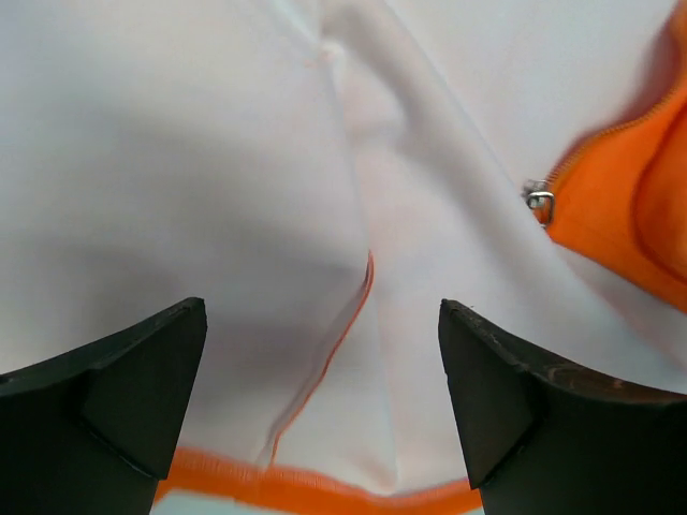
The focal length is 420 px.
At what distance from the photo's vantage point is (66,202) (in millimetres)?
167

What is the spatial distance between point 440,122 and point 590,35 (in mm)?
105

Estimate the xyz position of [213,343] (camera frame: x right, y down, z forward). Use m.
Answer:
(-0.057, 0.039, 0.198)

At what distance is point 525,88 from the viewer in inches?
9.14

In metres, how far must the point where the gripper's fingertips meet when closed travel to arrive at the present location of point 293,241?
0.05

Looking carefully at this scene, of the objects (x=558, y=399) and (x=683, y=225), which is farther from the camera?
(x=683, y=225)

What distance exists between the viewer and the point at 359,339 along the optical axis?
0.730 ft

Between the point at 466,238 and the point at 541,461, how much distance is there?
0.19 metres

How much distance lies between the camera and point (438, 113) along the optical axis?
0.21m

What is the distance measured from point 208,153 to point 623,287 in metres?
0.30

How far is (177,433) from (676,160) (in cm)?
31.3

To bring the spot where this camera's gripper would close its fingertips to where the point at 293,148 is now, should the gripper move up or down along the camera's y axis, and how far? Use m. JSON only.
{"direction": "up", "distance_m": 0.064}

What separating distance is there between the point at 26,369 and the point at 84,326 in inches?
4.18

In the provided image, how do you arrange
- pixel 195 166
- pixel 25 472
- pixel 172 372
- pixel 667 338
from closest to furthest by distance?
pixel 25 472 < pixel 172 372 < pixel 195 166 < pixel 667 338

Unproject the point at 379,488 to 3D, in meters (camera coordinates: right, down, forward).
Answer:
(0.029, 0.152, 0.279)

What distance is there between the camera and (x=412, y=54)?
197mm

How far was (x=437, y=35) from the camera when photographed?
207mm

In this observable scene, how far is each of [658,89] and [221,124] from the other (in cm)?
26.4

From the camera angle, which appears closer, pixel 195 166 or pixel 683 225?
pixel 195 166

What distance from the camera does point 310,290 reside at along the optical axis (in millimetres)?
205

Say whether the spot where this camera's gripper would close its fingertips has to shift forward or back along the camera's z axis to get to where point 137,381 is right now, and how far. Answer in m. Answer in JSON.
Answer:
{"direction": "back", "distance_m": 0.049}

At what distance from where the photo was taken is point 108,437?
88 mm

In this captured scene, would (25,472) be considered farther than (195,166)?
No

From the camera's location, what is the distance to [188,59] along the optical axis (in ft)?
0.51

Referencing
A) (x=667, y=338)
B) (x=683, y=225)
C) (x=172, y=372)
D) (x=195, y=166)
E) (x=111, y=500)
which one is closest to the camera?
(x=111, y=500)

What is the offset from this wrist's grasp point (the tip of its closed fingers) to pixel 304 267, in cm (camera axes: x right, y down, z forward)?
(-0.9, -1.4, 5.1)

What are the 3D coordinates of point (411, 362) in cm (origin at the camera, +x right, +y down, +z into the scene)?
(5.0, 6.6, 27.5)
